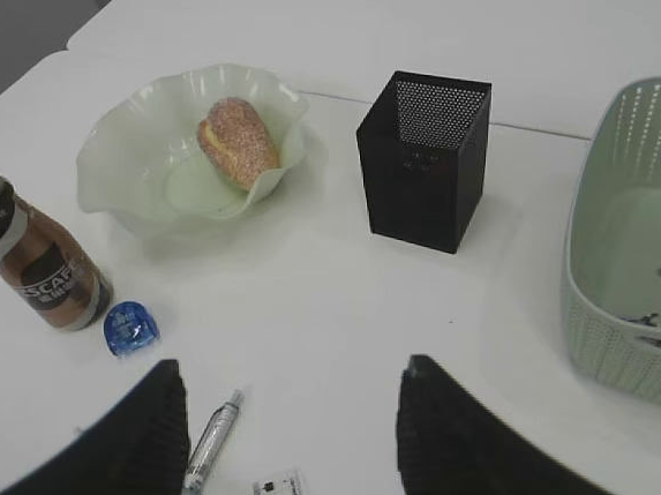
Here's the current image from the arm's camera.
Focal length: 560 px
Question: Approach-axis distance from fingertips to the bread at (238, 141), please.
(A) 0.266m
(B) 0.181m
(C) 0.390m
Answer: (C) 0.390m

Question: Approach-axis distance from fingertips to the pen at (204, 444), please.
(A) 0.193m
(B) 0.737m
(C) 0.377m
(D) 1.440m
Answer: (A) 0.193m

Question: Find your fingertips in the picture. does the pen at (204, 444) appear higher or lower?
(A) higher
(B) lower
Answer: (B) lower

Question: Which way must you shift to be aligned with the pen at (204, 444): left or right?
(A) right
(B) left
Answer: (B) left

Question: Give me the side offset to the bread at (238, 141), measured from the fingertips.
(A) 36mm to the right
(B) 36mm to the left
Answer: (B) 36mm to the left

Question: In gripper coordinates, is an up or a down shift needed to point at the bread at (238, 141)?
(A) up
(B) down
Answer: (B) down

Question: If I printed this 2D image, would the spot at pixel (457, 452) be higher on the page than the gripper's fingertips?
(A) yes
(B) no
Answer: (B) no

